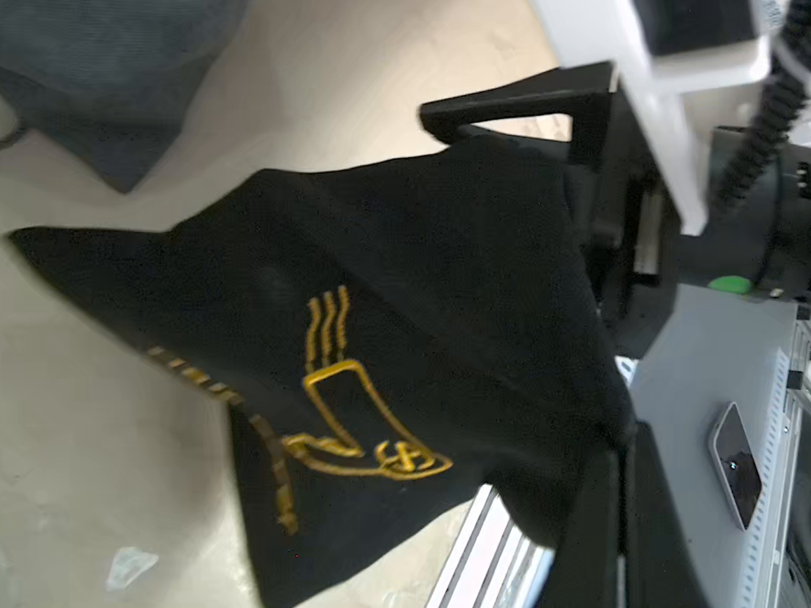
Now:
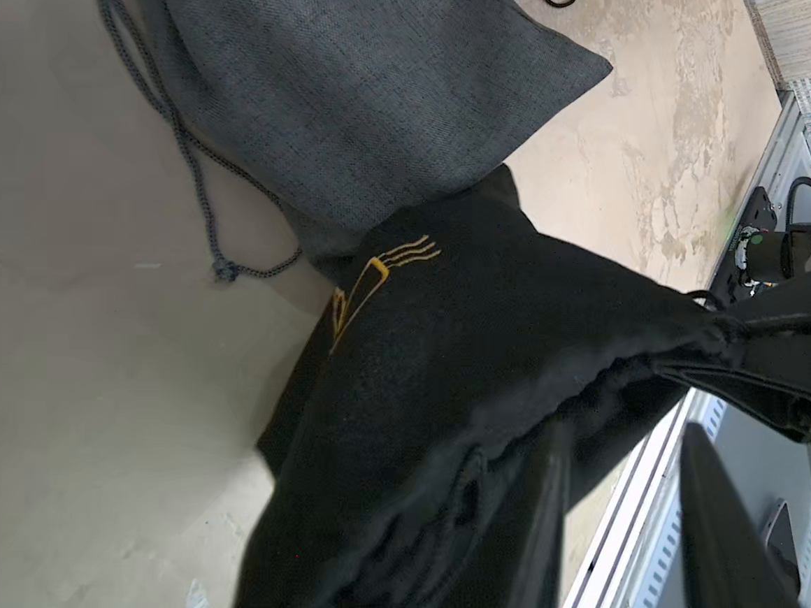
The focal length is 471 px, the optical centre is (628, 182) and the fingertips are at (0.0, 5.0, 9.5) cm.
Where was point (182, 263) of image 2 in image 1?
out of view
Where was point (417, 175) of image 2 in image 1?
out of view
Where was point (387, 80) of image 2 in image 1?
out of view
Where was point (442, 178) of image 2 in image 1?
[162, 4]
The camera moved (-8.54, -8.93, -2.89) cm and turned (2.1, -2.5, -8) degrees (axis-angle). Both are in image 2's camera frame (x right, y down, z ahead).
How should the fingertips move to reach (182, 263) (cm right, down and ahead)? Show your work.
In image 1: out of view, so can't triangulate
Depth ≈ 22.3 cm
Right of the camera ≈ -21.2 cm
Down from the camera ≈ 3.6 cm
Offset = (right, down, depth) - fingertips = (-21.2, 3.6, 22.3) - (0.0, 5.0, 9.5) = (-21.2, -1.4, 12.8) cm
Between the fingers? no
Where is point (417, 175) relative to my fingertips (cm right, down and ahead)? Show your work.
In image 1: out of view, so can't triangulate
Depth ≈ 24.0 cm
Right of the camera = (x - centre x) · depth / focal length = (417 - 628) · 24.0 / 471 = -10.8 cm
Down from the camera = (y - centre y) · depth / focal length = (175 - 182) · 24.0 / 471 = -0.4 cm
Offset = (right, down, depth) - fingertips = (-10.8, -0.4, 24.0) - (0.0, 5.0, 9.5) = (-10.8, -5.4, 14.5) cm
Between the fingers? no
